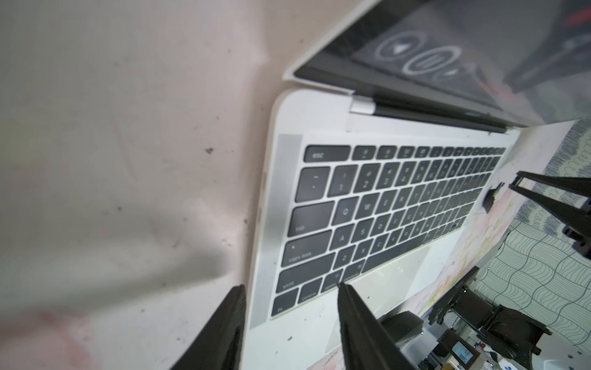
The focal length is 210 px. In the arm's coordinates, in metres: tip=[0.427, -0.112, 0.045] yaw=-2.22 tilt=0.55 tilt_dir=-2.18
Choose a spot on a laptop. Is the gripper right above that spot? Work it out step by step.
Laptop: pixel (391, 141)
Where the gripper would land: (278, 276)
Error right in the image ≈ 0.062 m
Error up in the image ≈ 0.057 m
Image right, in the arm's axes = (cos(yaw), sin(yaw)) = (cos(-2.22), sin(-2.22)) = (-0.605, -0.797)
Image up, in the arm's axes = (-sin(yaw), cos(yaw)) = (0.797, -0.605)
Move = error right · image right + error up · image up = 0.062 · (-0.605, -0.797) + 0.057 · (0.797, -0.605) = (0.008, -0.084) m
New position = tip + move = (0.427, -0.112) + (0.008, -0.084) = (0.435, -0.196) m
Distance to move = √(0.008² + (-0.084)²) = 0.084 m
Lined up (within 0.02 m)? 0.084 ≥ 0.02, so no
